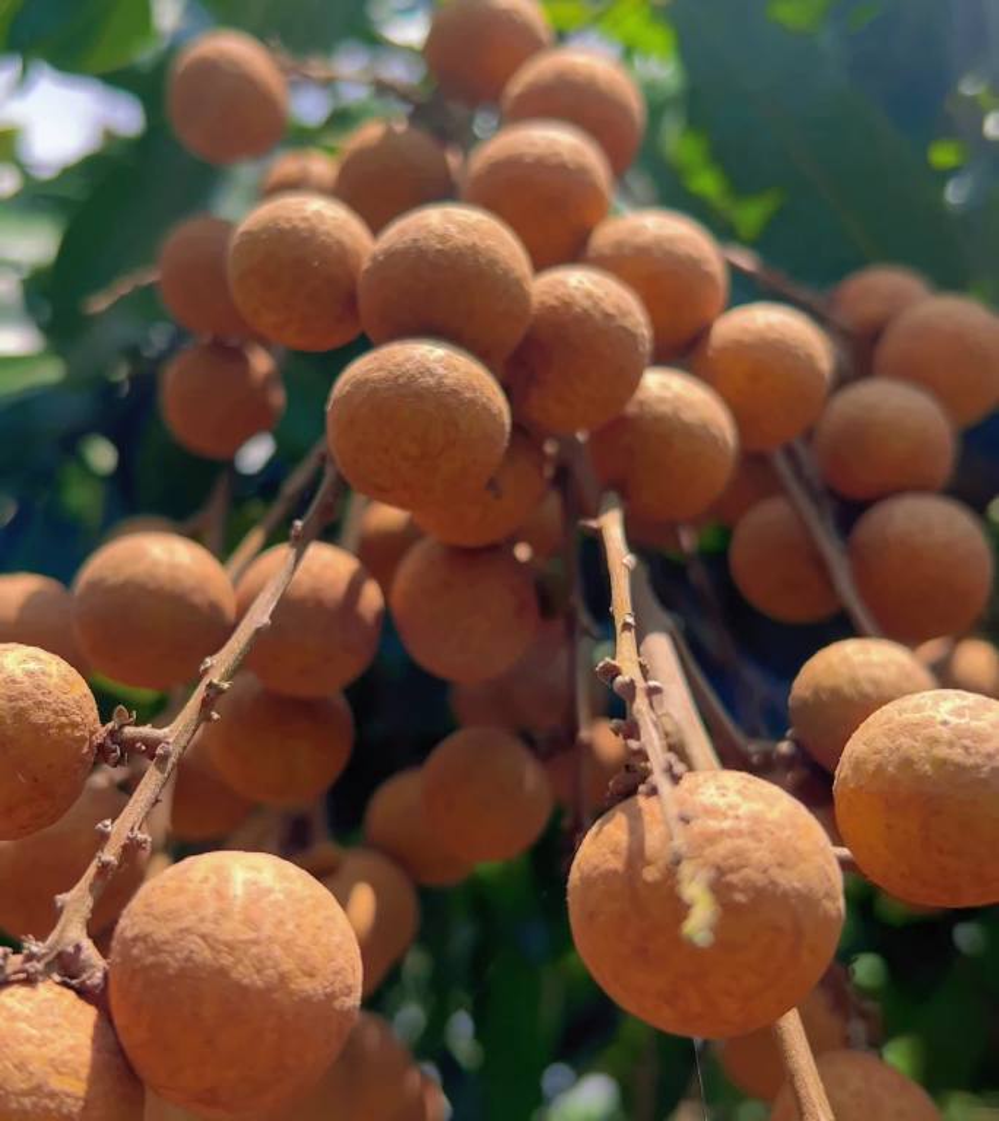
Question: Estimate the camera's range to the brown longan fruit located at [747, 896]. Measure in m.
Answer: Around 0.189 m.

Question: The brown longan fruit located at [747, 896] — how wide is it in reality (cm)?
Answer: Maybe 2.5 cm.

